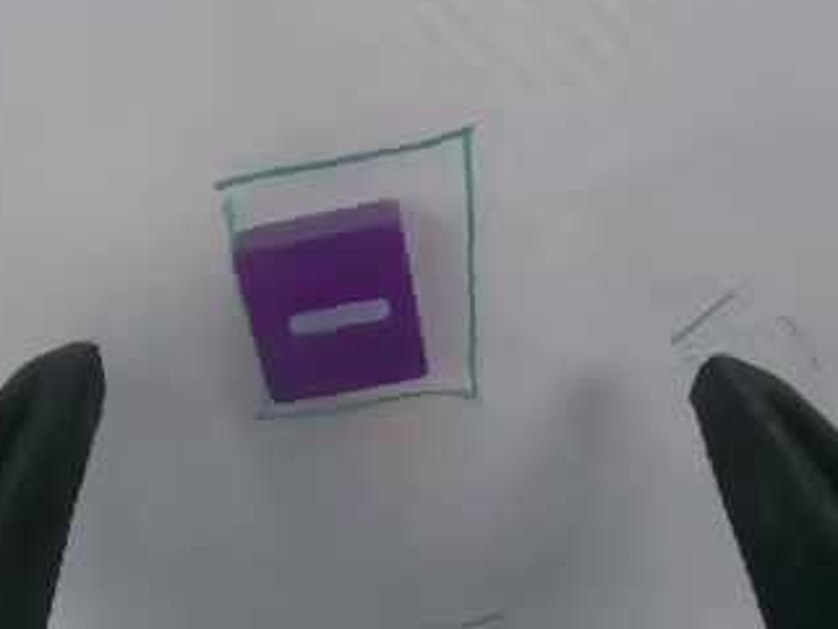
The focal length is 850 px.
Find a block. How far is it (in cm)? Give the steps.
Position in the image: (322, 267)
Endpoints: (312, 214), (347, 391)
Span in the image = sqrt((347 - 312)^2 + (391 - 214)^2) = 180 px
Actual span ≈ 3.2 cm
Depth = focal length * actual span / span in the image = 850 * 3.2 / 180 = 15.1 cm
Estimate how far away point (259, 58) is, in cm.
14.4
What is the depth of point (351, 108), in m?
0.148
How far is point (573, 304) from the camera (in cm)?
16.5
